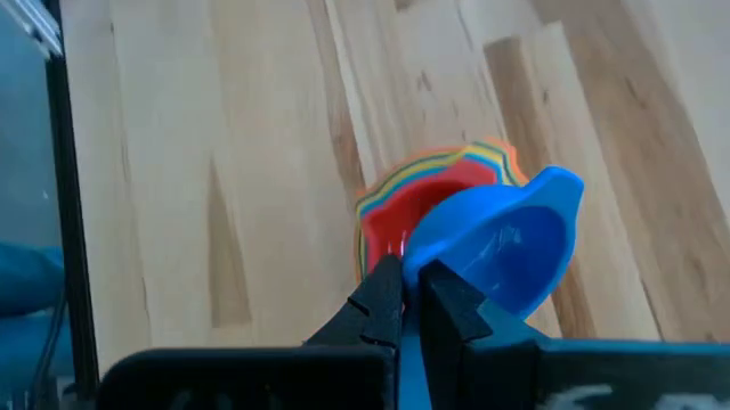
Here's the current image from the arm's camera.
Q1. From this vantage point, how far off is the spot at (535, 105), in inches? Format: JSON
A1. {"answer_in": 8.3}

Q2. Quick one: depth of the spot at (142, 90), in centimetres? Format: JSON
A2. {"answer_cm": 28.4}

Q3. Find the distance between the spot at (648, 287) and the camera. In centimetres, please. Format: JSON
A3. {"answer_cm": 18.8}

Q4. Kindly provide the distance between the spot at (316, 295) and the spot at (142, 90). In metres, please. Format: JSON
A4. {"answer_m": 0.212}

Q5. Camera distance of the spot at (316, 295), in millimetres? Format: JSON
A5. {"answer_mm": 234}

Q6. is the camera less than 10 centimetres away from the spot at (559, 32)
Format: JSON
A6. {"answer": false}

